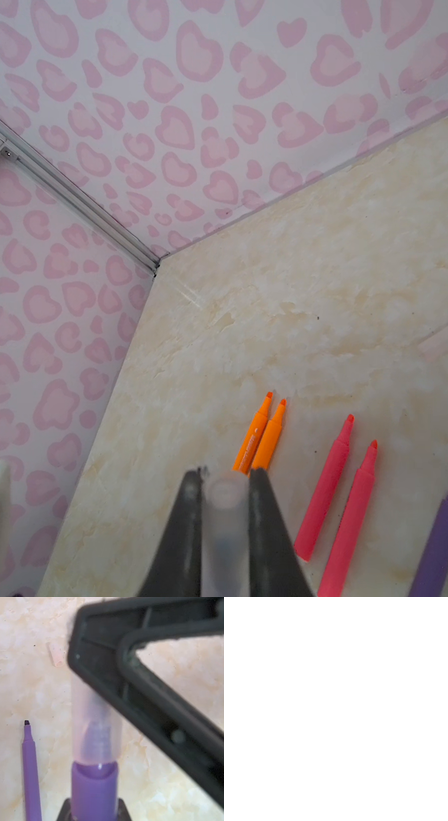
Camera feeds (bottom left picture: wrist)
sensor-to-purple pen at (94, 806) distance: 6.7 cm
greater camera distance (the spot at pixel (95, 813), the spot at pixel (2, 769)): The spot at pixel (2, 769)
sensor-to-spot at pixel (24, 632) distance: 32.9 cm
